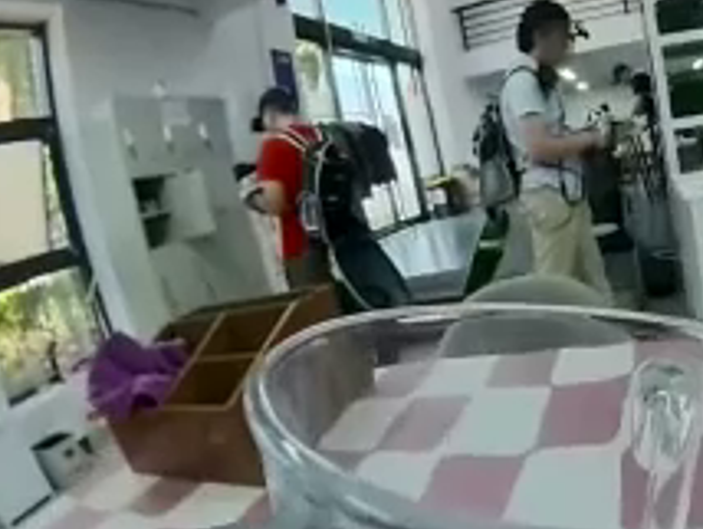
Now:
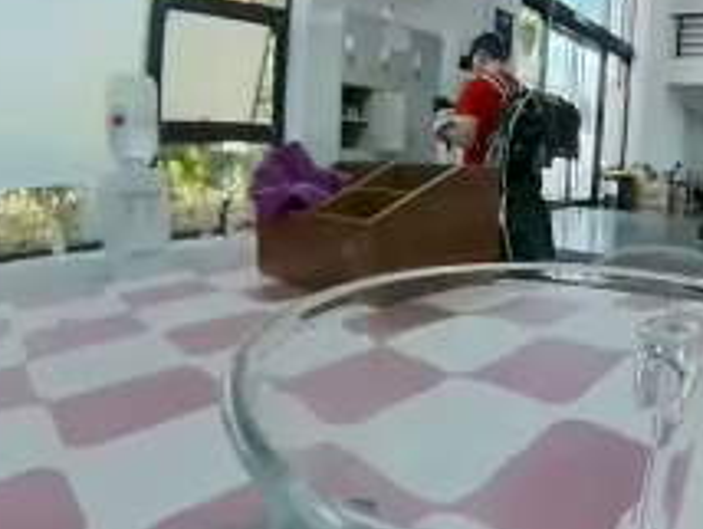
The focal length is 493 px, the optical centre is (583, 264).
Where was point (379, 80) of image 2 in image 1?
[168, 164]
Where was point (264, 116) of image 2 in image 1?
[60, 238]
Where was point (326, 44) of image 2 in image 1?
[104, 142]
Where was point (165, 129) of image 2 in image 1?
out of view
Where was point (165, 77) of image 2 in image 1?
out of view
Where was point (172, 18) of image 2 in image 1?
out of view
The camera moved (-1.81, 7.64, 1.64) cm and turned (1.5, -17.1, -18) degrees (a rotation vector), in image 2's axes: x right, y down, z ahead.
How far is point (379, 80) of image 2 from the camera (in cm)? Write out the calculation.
In image 1: (168, 164)
Lens distortion: too large to triangulate
Depth by eye: about 307.9 cm
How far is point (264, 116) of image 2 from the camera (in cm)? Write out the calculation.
In image 1: (60, 238)
Lens distortion: too large to triangulate
Depth by eye: about 311.2 cm
